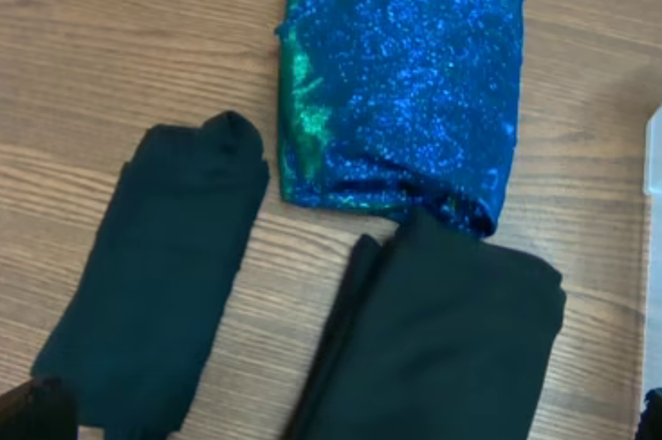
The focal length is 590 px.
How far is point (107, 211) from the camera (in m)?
0.38
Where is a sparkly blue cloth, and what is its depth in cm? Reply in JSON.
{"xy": [399, 35], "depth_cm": 37.8}
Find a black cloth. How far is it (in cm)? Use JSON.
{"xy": [130, 341], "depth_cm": 35.1}
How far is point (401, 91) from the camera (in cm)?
36.3
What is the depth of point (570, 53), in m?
0.47
